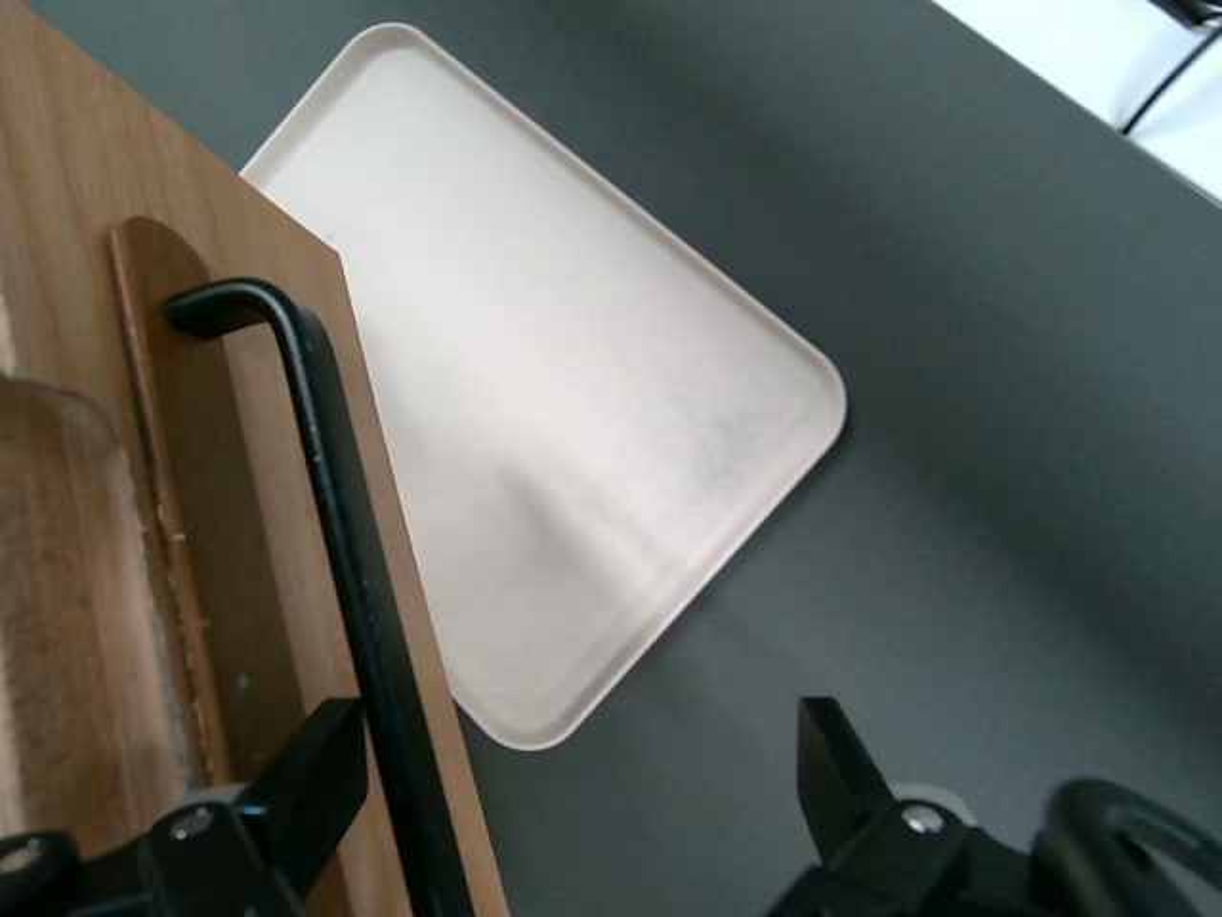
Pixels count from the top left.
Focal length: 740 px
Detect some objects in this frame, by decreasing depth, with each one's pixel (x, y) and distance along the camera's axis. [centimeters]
1. white rectangular tray: [583, 419]; 41.4 cm
2. wooden box with handle: [170, 610]; 14.3 cm

